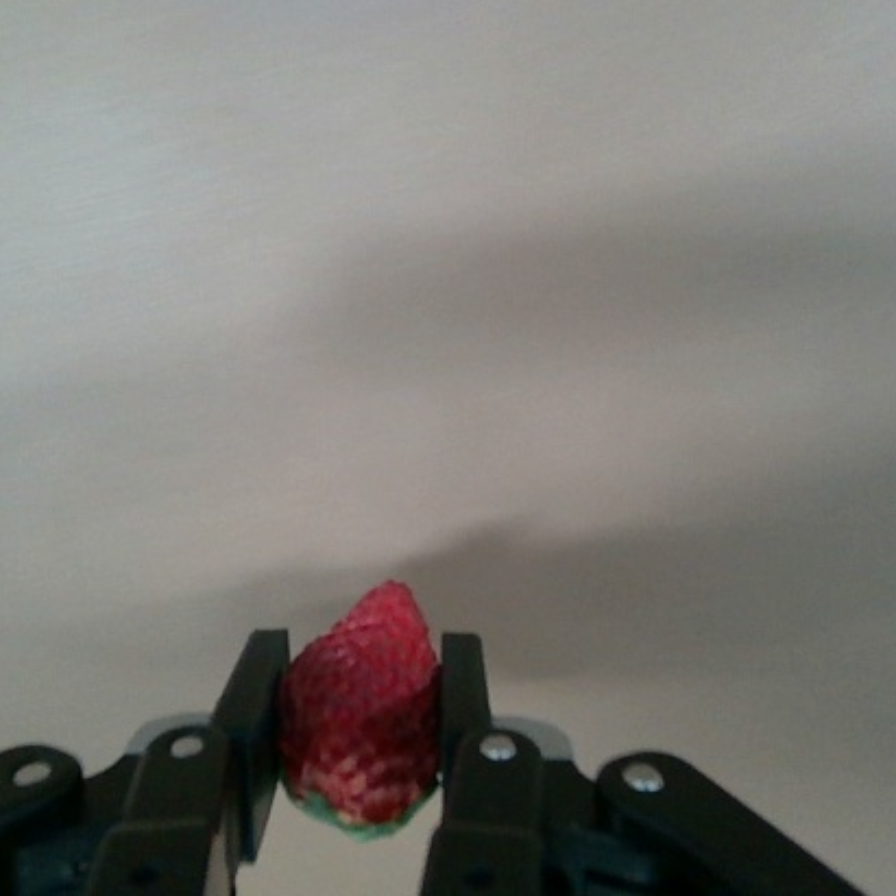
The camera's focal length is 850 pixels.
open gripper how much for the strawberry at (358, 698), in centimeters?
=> 2.5 centimeters or so.
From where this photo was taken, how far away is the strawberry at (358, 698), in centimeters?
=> Roughly 12.8 centimeters from the viewpoint.
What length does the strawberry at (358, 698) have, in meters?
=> Around 0.037 meters long.
